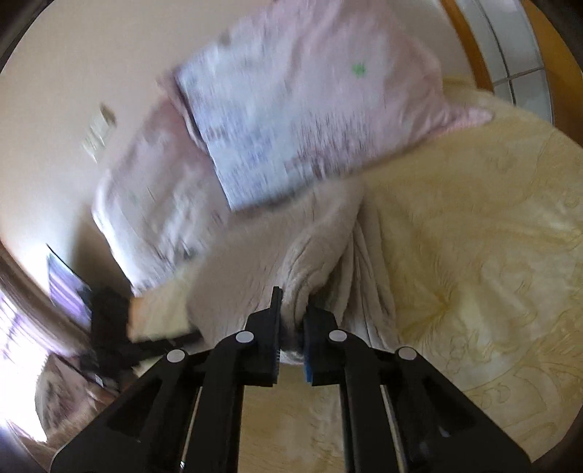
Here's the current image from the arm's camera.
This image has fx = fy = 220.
Which is farther from the spot the photo was taken from, the spot at (187, 156) or the spot at (332, 386)?
=> the spot at (187, 156)
Which is farther from the spot the photo was taken from, the spot at (192, 384) or the spot at (261, 135)?
=> the spot at (261, 135)
Which is farther from the spot the photo was taken from, the spot at (210, 403) or the spot at (385, 167)?
=> the spot at (385, 167)
Distance, the spot at (332, 386) to the spot at (385, 167)? Give it in m.
=> 0.278 meters
